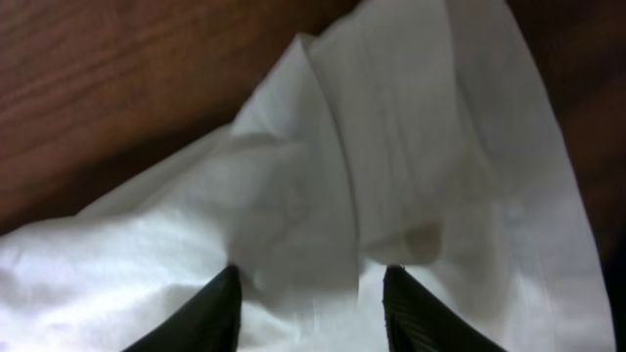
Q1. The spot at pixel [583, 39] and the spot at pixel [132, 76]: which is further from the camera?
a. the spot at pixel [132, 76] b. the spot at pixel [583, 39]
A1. a

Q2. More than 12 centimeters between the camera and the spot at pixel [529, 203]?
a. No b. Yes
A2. a

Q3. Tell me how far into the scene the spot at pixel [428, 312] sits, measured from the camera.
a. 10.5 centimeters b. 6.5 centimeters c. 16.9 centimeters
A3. b

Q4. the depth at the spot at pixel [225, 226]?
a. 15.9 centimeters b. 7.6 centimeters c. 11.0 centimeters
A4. c

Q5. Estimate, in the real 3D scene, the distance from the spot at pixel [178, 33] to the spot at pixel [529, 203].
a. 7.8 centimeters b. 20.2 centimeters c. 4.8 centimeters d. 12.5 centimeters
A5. d

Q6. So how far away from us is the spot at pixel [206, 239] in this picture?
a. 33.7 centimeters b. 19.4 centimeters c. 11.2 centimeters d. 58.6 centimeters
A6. c

